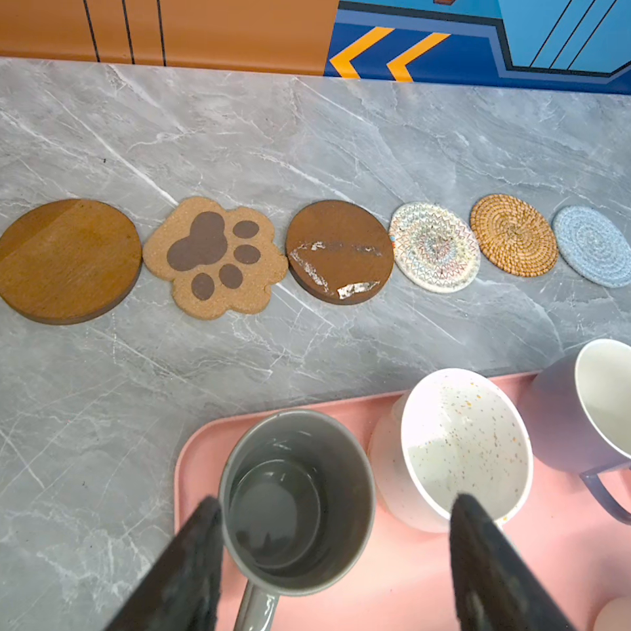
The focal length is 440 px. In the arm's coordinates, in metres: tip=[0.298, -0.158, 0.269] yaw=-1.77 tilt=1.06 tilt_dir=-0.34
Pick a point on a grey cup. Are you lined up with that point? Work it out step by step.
Grey cup: pixel (295, 488)
Spot straight below the gripper: (241, 562)
Gap right in the image ≈ 0.033 m
Gap up in the image ≈ 0.042 m
Image right, in the arm's axes = (cos(yaw), sin(yaw)) = (cos(-1.77), sin(-1.77)) = (-0.198, -0.980)
Image up, in the arm's axes = (-sin(yaw), cos(yaw)) = (0.980, -0.198)
Move = gap right × image right + gap up × image up = 0.033 × (-0.198, -0.980) + 0.042 × (0.980, -0.198) = (0.035, -0.041) m
Goal = tip + move = (0.298, -0.158) + (0.035, -0.041) = (0.333, -0.199) m
Length of the move = √(0.035² + (-0.041)²) = 0.054 m
Lined up (within 0.02 m)? 0.054 ≥ 0.02, so no
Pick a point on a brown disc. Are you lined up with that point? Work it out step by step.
Brown disc: pixel (67, 251)
Spot straight below the gripper: (241, 562)
Gap right in the image ≈ -0.166 m
Gap up in the image ≈ 0.205 m
Image right, in the arm's axes = (cos(yaw), sin(yaw)) = (cos(-1.77), sin(-1.77)) = (-0.198, -0.980)
Image up, in the arm's axes = (-sin(yaw), cos(yaw)) = (0.980, -0.198)
Move = gap right × image right + gap up × image up = -0.166 × (-0.198, -0.980) + 0.205 × (0.980, -0.198) = (0.234, 0.122) m
Goal = tip + move = (0.298, -0.158) + (0.234, 0.122) = (0.532, -0.036) m
Length of the move = √(0.234² + 0.122²) = 0.264 m
Lined up (within 0.02 m)? 0.264 ≥ 0.02, so no
